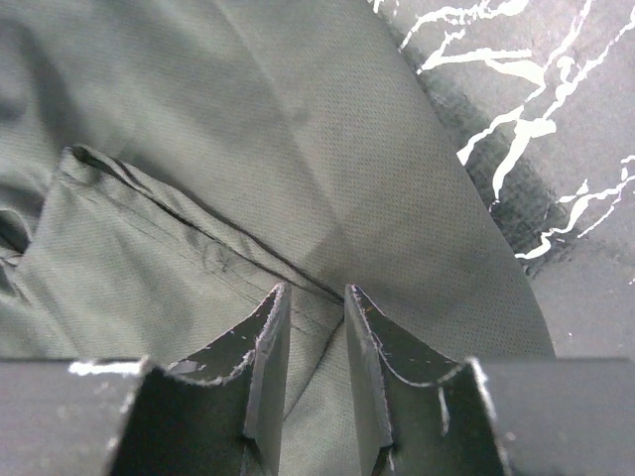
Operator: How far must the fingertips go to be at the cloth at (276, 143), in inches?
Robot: Roughly 2.6 in.
